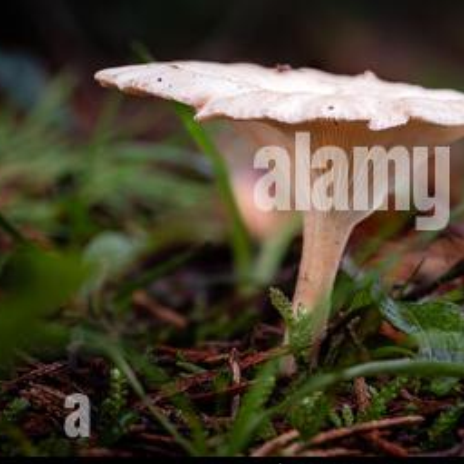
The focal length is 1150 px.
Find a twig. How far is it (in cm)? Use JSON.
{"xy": [354, 432], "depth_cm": 15.2}
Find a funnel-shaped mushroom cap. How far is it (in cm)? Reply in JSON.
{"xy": [316, 98], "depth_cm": 15.4}
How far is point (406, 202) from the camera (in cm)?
20.2
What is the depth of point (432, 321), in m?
0.162
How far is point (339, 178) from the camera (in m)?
0.171
